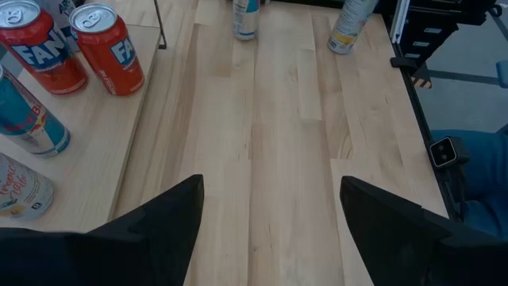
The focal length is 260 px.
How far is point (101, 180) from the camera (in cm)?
34.4
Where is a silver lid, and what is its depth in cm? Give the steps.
Pixel: (92, 18)
Edge pixels: (69, 18), (116, 18)
Apparent size = 116 - 69 = 47 px
True size ~ 5.6 cm
Depth = focal length * true size / apparent size = 260 * 5.6 / 47 = 31.0 cm
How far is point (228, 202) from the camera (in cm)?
39.7
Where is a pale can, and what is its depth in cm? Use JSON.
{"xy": [27, 189], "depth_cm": 28.1}
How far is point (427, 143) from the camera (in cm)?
49.3
